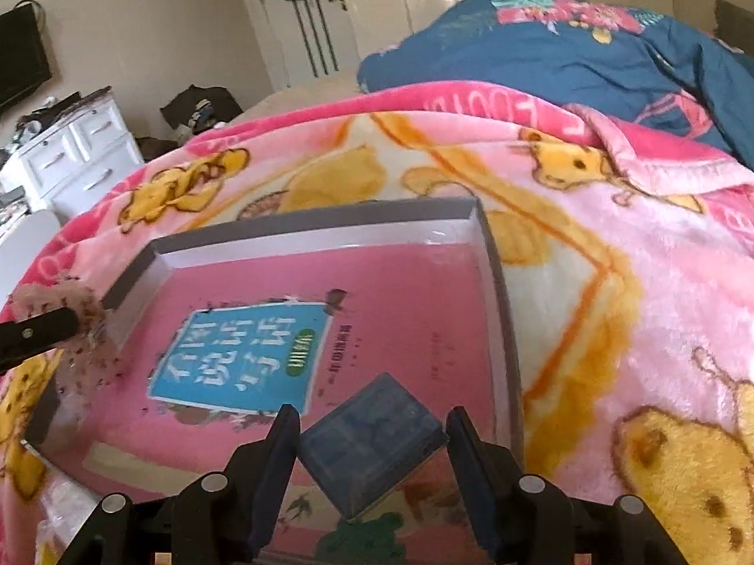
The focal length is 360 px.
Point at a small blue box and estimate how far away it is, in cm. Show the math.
Pixel: (358, 451)
Edges: (318, 485), (420, 403)
Apparent span = sqrt((420 - 318)^2 + (485 - 403)^2) = 131 px
True span ≈ 4.2 cm
Distance from the camera = focal length * true span / apparent span = 360 * 4.2 / 131 = 11.5 cm
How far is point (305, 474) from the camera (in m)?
0.158
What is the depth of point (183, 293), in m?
0.283
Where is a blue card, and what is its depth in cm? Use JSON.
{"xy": [248, 360], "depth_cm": 21.0}
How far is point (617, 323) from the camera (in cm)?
17.9
